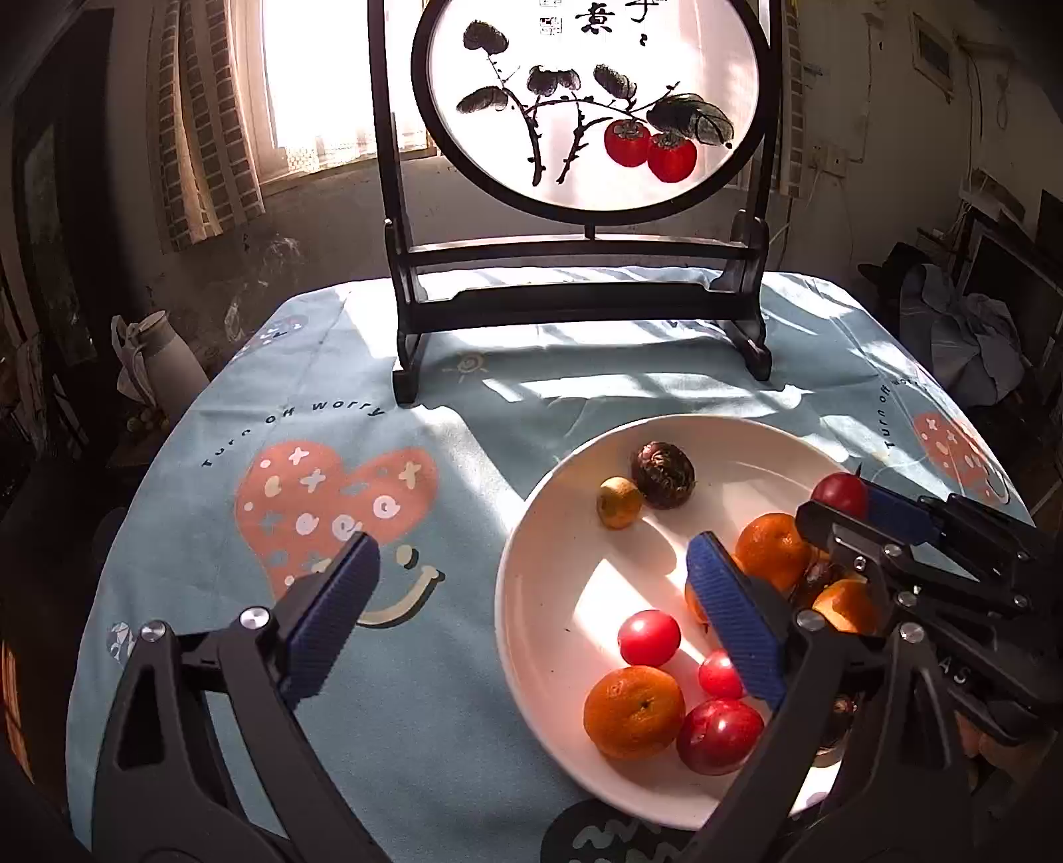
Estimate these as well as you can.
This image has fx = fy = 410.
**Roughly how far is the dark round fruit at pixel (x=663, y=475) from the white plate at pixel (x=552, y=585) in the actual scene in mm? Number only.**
94

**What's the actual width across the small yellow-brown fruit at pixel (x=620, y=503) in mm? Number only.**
29

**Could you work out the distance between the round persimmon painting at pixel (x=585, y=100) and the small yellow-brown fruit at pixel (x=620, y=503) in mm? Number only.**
309

